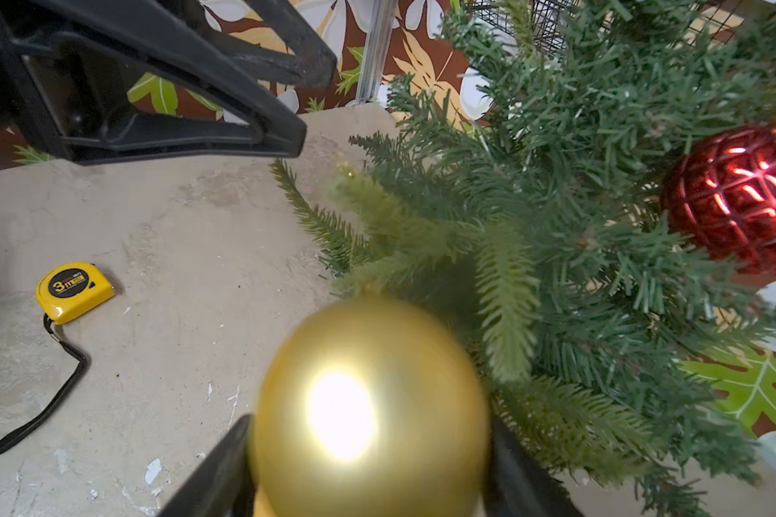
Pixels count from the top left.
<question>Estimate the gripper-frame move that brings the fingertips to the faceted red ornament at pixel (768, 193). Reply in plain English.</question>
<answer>Roughly 5.3 inches to the right, 1.7 inches up and 2.1 inches forward.</answer>
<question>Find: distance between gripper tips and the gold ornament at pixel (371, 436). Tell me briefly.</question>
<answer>Estimated at 0.9 inches.</answer>
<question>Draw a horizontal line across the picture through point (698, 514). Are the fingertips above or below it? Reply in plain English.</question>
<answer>In the picture, the fingertips are above point (698, 514).</answer>
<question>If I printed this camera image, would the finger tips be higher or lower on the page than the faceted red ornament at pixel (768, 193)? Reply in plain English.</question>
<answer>The finger tips are lower in the camera image.</answer>
